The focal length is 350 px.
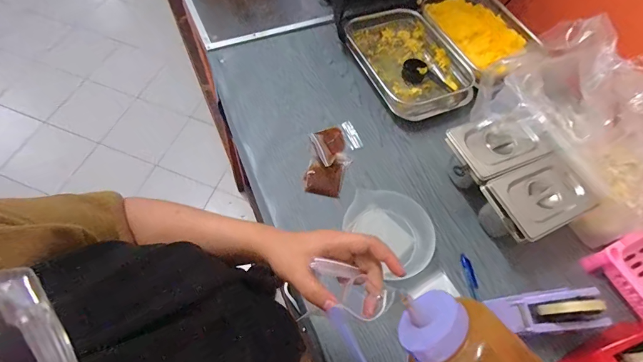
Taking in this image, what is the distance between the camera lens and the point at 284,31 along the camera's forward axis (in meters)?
0.879

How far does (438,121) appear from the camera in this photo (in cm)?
77.8

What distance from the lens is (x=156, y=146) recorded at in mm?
1968

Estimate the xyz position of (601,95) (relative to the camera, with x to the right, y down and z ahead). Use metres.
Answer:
(0.547, -0.167, 0.695)

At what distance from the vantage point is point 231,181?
1459 mm

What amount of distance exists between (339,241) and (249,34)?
2.314 feet

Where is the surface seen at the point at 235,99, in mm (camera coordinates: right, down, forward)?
(-197, -186, 787)

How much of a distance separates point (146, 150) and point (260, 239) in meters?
1.838

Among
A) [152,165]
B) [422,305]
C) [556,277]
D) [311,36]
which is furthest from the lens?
[152,165]

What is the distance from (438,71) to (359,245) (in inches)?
25.26

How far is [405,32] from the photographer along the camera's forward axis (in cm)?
88.1

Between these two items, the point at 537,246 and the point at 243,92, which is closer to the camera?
the point at 537,246

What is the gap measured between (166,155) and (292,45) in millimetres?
1007

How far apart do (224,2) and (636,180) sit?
1.157 metres

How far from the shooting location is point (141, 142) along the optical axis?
190.6cm

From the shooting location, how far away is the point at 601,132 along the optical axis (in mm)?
693

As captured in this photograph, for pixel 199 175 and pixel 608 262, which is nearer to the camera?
pixel 608 262

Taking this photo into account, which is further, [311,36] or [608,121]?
[311,36]

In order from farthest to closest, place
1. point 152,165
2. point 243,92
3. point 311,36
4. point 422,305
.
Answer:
point 152,165 → point 311,36 → point 243,92 → point 422,305

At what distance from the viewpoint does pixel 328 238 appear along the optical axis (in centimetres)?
33.9

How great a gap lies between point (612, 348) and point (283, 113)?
69.7 centimetres

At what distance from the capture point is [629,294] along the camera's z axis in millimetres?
611

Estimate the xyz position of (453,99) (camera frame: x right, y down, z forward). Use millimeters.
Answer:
(294, -182, 783)
